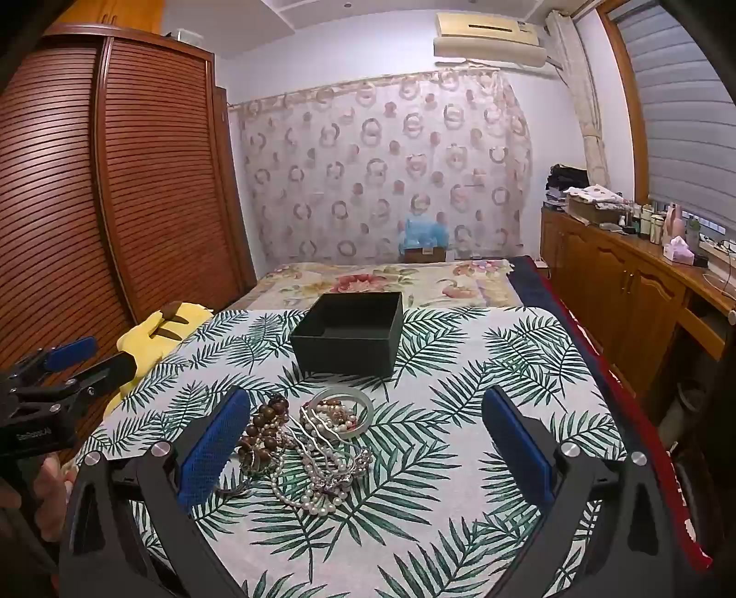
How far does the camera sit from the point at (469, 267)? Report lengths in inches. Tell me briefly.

The point at (469, 267) sits 54.8 inches from the camera.

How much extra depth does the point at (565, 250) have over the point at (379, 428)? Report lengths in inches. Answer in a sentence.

How much farther the point at (565, 250) is than the point at (379, 428) from the camera: 50.9 inches.

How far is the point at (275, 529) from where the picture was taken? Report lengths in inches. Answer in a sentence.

From the lens, the point at (275, 529) is about 7.0 inches away.

